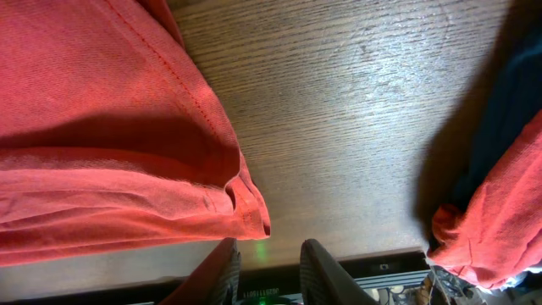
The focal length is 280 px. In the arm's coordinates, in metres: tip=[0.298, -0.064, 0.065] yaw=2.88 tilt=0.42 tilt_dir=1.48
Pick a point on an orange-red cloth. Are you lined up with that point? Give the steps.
Orange-red cloth: pixel (124, 177)
Spot straight below the gripper: (258, 111)
Gap right in the image ≈ -0.077 m
Gap up in the image ≈ -0.030 m
Image right, in the arm's axes = (cos(yaw), sin(yaw)) = (cos(2.88), sin(2.88)) = (-0.966, 0.259)
Image up, in the arm's axes = (-sin(yaw), cos(yaw)) = (-0.259, -0.966)
Move = gap right · image right + gap up · image up = -0.077 · (-0.966, 0.259) + (-0.030) · (-0.259, -0.966) = (0.082, 0.009) m
Target = tip + move = (0.298, -0.064) + (0.082, 0.009) = (0.380, -0.055) m
Length of the move = √(0.082² + 0.009²) = 0.082 m
Lined up (within 0.02 m)? 0.082 ≥ 0.02, so no
